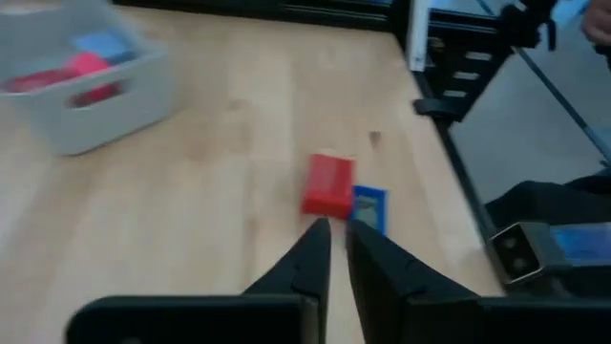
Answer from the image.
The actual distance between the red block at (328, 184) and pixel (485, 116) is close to 191.2 centimeters.
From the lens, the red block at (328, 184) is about 28.9 centimeters away.
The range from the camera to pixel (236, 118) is 36.8 centimeters.
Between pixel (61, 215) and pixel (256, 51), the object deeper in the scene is pixel (256, 51).
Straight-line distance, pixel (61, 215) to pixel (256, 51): 32.3 centimeters.
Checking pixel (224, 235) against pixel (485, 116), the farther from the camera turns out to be pixel (485, 116).
